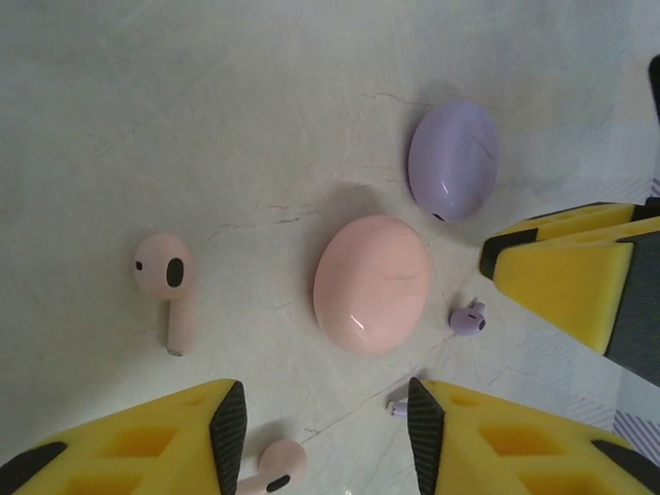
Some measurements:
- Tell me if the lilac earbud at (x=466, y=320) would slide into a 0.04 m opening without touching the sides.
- Yes.
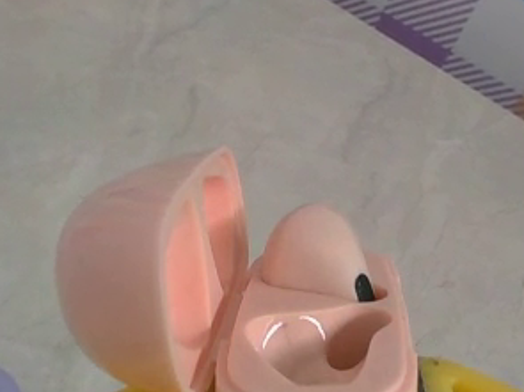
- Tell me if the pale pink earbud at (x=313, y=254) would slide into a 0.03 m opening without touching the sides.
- Yes.
